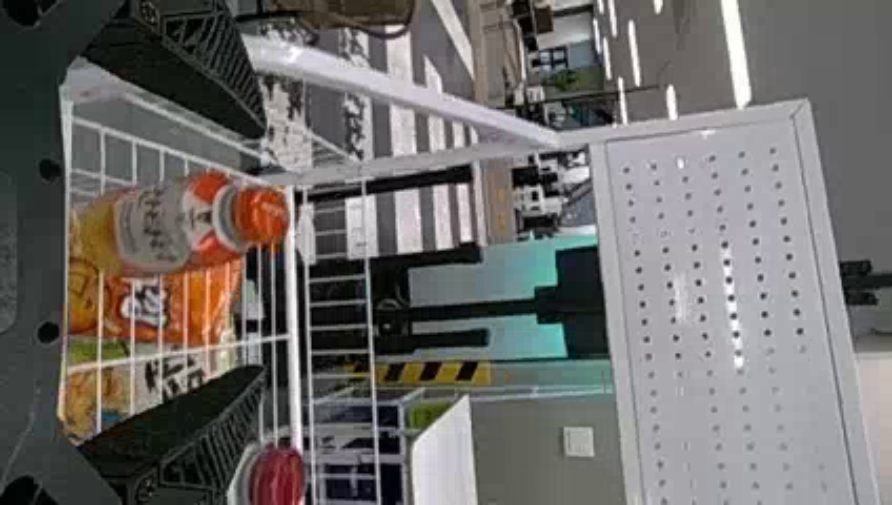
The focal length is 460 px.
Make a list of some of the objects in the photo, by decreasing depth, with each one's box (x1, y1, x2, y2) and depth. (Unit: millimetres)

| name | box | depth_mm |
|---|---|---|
| white box | [564, 427, 595, 459] | 1971 |
| white perforated metal panel | [593, 118, 875, 505] | 398 |

